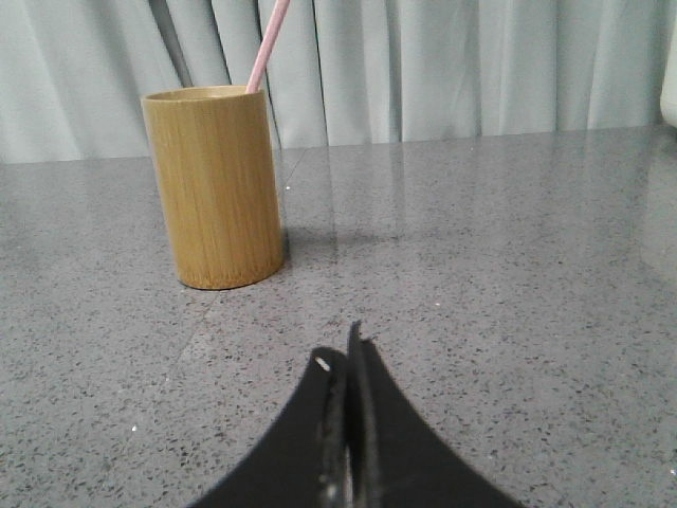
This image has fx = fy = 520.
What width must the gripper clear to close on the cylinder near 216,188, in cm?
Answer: around 7.8cm
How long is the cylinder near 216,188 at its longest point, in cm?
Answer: around 14.9cm
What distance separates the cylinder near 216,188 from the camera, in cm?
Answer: around 33.9cm
